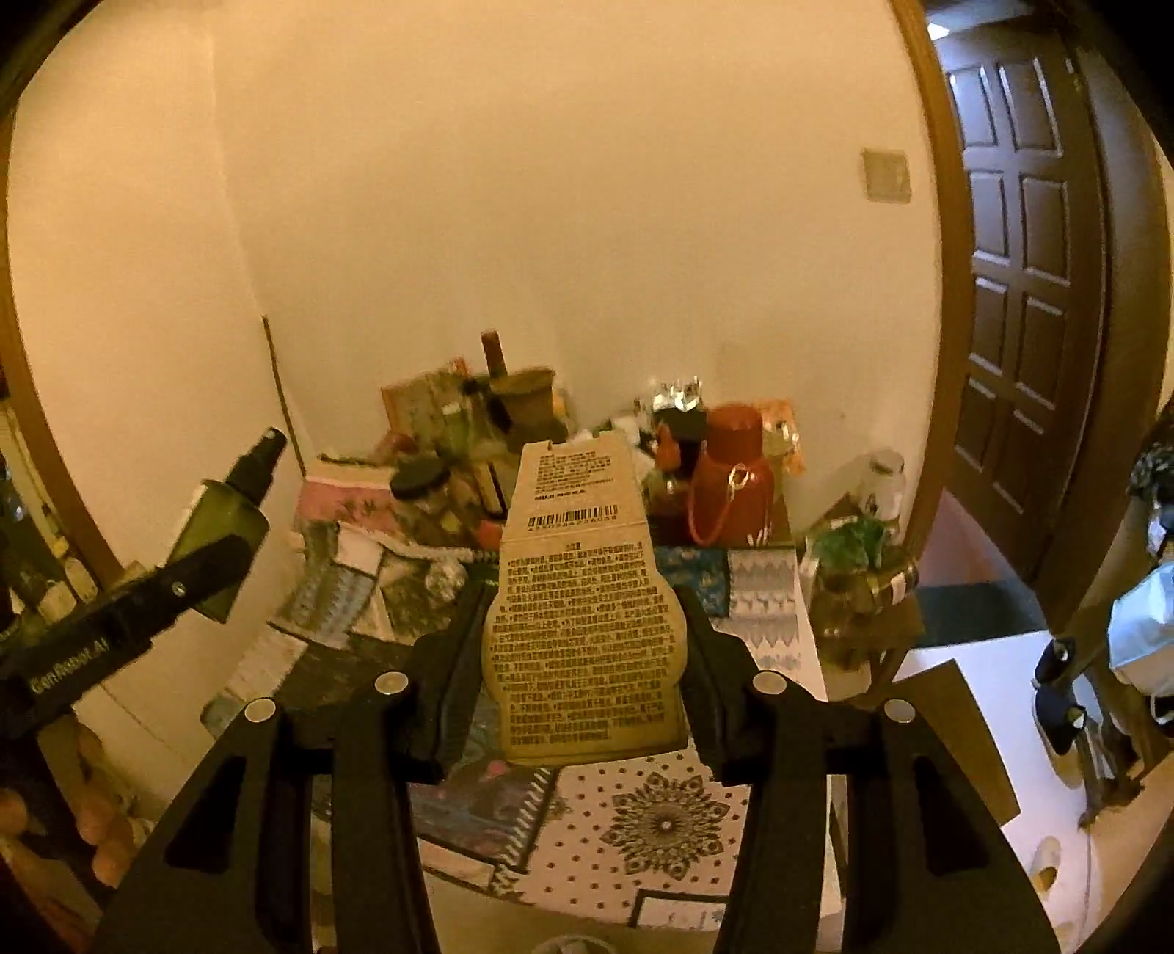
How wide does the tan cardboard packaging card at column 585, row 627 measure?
4 centimeters
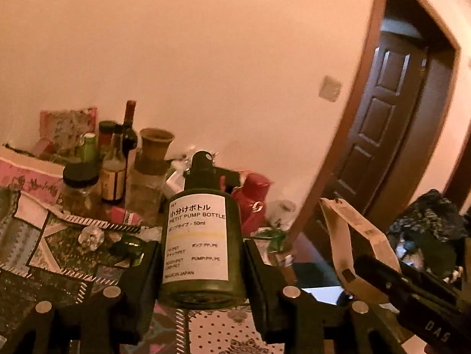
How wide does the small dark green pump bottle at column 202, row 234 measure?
3 centimeters
